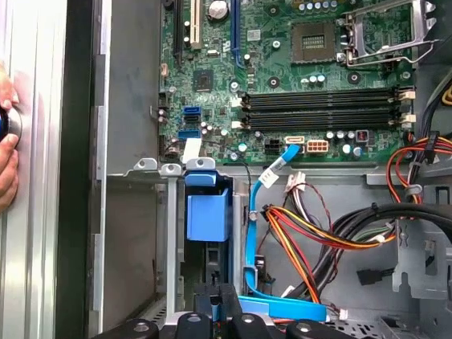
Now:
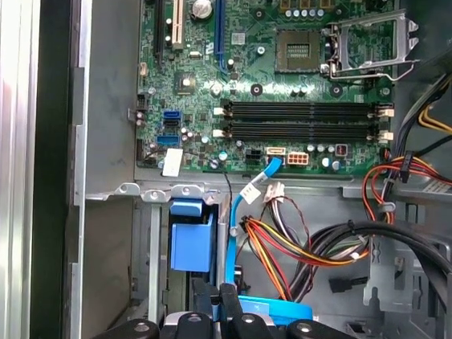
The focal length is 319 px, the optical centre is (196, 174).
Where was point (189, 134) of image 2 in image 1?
[209, 127]
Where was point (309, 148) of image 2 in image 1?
[328, 135]
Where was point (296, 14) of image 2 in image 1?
[310, 7]
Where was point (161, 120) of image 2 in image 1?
[182, 116]
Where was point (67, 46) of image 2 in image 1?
[90, 35]
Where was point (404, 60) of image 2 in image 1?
[422, 41]
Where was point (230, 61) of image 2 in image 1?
[247, 56]
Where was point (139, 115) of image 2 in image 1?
[161, 112]
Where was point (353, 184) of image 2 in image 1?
[377, 171]
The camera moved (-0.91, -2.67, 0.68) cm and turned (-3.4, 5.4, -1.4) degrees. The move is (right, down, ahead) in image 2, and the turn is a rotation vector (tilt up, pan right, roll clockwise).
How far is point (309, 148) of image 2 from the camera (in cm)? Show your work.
Same point in image 1: (328, 135)
Lens distortion: small
Corrected for the turn = (328, 135) rotated by (3.4, -5.4, 1.4) degrees = (296, 120)
Shift in y = 120 − 148 = -28 px
Pixels from centre = 120 − 174 = -54 px
Depth = (focal length × move down − pixels from centre × move ahead) ÷ shift = (319 × (-2.67) − (-54) × 0.68) ÷ (-28) = (-851.73 − (-36.72)) ÷ (-28) = -815.01 ÷ (-28) = 29.1 cm
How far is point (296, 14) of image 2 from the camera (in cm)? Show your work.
Same point in image 1: (310, 7)
Lens distortion: small
Corrected for the turn = (310, 7) rotated by (3.4, -5.4, 1.4) degrees = (284, -10)
Shift in y = -10 − 14 = -24 px
Pixels from centre = -10 − 174 = -184 px
Depth = (focal length × move down − pixels from centre × move ahead) ÷ shift = (319 × (-2.67) − (-184) × 0.68) ÷ (-24) = (-851.73 − (-125.12)) ÷ (-24) = -726.61 ÷ (-24) = 30.3 cm
